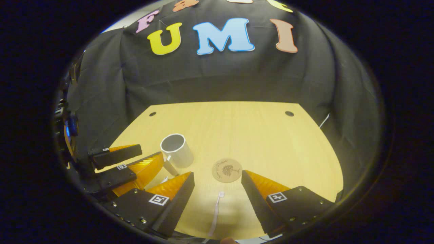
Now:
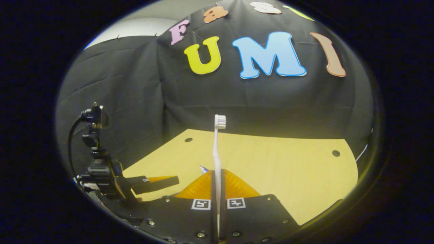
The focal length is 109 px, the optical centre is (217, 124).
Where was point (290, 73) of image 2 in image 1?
[240, 49]
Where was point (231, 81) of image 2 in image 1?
[188, 57]
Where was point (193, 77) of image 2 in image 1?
[153, 58]
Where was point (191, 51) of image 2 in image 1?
[154, 36]
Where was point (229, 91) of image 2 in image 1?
[186, 67]
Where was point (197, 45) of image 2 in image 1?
[160, 31]
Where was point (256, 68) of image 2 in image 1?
[211, 46]
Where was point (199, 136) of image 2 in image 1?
[161, 109]
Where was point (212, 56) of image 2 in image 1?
[173, 38]
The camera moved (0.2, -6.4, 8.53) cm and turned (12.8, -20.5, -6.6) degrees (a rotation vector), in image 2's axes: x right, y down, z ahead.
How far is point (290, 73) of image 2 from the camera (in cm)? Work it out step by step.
In image 1: (240, 49)
Lens distortion: too large to triangulate
Depth by eye ≈ 35.7 cm
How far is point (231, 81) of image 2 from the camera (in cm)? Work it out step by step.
In image 1: (188, 57)
Lens distortion: too large to triangulate
Depth by eye ≈ 57.1 cm
